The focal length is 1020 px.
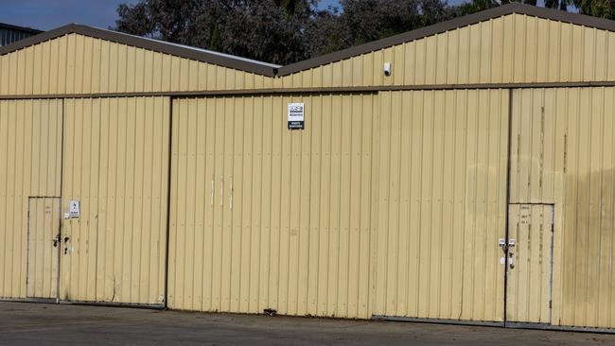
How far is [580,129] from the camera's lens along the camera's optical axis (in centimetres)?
1689

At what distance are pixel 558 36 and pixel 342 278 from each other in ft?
18.5

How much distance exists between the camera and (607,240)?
1683cm

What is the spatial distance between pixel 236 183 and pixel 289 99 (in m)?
1.88

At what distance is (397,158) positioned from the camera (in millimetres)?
17891

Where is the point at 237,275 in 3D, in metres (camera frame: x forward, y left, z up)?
(19.00, 1.29, -1.91)

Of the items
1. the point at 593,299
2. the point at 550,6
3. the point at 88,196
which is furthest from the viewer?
the point at 550,6

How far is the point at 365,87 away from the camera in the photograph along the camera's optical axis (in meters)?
18.2

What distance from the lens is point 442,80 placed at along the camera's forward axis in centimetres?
1766

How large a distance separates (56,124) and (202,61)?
3356 mm

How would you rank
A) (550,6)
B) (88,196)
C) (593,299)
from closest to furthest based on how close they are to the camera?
1. (593,299)
2. (88,196)
3. (550,6)

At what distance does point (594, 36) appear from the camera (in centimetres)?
1683

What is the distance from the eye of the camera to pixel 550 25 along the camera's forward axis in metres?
17.1

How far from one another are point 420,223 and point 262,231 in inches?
119

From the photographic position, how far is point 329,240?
18453 millimetres

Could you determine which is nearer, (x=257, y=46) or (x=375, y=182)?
(x=375, y=182)

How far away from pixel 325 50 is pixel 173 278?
1215 inches

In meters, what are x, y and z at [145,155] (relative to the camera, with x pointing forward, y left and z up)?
(19.66, 3.12, 0.34)

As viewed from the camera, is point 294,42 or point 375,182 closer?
point 375,182

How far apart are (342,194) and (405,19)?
34.2 m

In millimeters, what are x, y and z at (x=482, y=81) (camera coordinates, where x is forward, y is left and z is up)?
(17406, -2974, 1555)

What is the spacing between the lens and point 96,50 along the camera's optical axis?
2002 cm

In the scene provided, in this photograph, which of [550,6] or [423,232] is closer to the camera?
[423,232]
